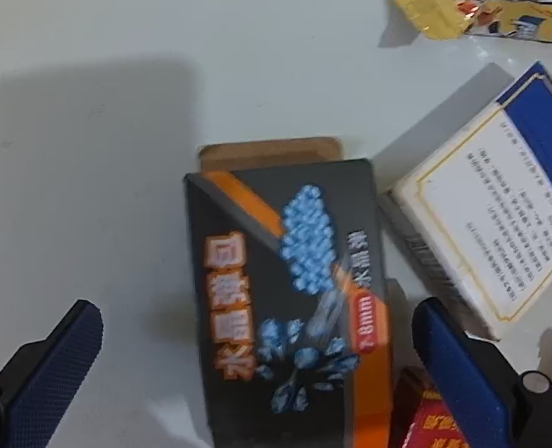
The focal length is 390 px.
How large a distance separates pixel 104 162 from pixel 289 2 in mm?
91

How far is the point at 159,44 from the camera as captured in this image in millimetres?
126

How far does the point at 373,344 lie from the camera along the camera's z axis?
0.097 metres

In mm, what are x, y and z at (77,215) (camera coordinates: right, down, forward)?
(-67, -2, 120)

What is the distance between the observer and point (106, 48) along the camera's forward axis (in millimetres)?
125

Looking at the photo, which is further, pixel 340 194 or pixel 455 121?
pixel 455 121

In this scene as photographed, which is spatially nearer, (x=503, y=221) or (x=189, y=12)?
(x=503, y=221)

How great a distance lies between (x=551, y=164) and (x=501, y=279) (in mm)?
45

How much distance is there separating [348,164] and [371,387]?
0.061 metres

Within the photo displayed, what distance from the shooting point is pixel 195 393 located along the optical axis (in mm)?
118

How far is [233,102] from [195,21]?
1.48 inches

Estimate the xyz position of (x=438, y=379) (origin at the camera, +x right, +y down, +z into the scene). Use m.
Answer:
(0.044, 0.042, 0.092)

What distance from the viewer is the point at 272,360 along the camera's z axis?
96 millimetres

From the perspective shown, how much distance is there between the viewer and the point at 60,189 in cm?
12.1

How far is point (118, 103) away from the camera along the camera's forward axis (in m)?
0.124

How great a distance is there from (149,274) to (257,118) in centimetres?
6.2

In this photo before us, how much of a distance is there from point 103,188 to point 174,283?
4.0cm

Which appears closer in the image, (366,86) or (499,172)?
(499,172)

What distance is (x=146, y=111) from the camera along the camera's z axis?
12.4cm

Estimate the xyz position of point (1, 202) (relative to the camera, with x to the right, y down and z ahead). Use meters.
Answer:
(-0.103, -0.006, 0.119)

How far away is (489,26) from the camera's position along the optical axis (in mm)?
121
